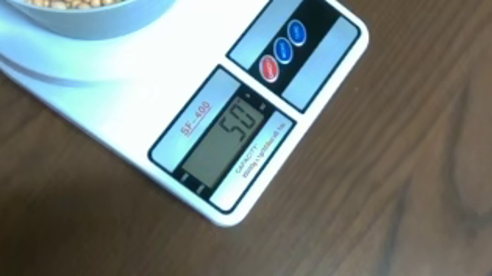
<question>Give your best guess for how wide the display at pixel (236, 125) is. [cm] Digits only.</question>
<answer>2.0</answer>
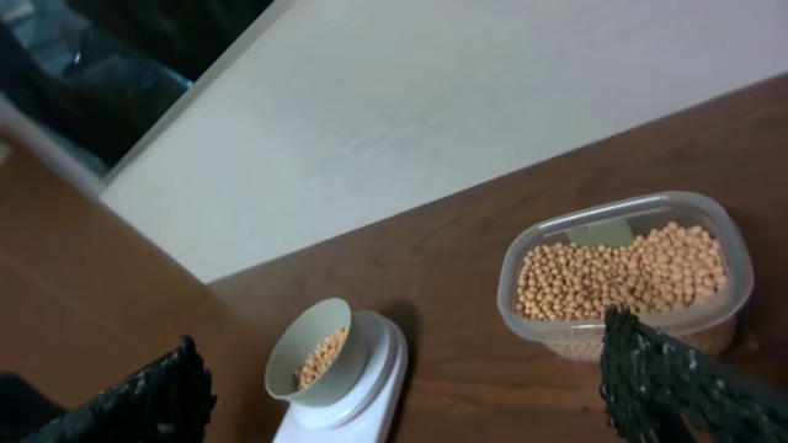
<question>Give your best guess for how wide the bowl at pixel (329, 315) is. [cm] Digits only.</question>
<answer>11.2</answer>
